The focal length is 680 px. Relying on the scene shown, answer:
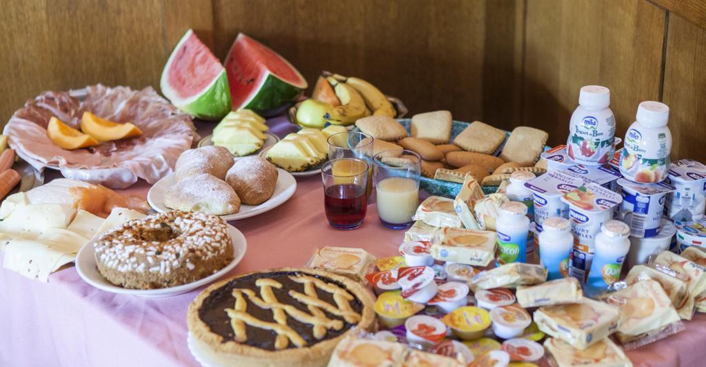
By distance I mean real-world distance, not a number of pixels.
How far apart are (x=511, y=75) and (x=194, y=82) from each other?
5.17 feet

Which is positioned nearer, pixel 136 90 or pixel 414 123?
pixel 414 123

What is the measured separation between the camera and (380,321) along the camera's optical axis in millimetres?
1151

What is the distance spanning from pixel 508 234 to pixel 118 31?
179cm

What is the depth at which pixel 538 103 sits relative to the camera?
117 inches

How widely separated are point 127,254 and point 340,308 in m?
0.42

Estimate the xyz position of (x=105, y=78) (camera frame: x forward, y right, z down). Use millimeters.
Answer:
(2502, -909, -385)

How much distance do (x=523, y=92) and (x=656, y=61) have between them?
116cm

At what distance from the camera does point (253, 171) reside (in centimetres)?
166

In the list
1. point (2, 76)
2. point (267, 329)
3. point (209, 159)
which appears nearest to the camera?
point (267, 329)

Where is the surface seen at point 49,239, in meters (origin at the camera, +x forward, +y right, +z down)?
(1.49, -0.66, 0.12)

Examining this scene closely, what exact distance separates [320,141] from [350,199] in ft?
1.35

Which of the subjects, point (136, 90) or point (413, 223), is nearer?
point (413, 223)

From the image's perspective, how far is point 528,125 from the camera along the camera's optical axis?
3.10 metres

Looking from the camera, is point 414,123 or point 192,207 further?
point 414,123

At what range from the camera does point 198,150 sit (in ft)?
5.82

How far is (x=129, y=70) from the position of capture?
2525 mm

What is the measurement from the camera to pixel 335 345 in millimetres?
1047

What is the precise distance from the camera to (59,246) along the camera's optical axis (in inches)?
57.4

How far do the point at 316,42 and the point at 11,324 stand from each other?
1692 mm

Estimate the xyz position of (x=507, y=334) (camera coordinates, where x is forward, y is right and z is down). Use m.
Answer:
(1.09, 0.25, 0.24)

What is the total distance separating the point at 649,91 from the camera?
2037mm

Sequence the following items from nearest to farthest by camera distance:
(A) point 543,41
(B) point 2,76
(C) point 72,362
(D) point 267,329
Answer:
(D) point 267,329
(C) point 72,362
(B) point 2,76
(A) point 543,41
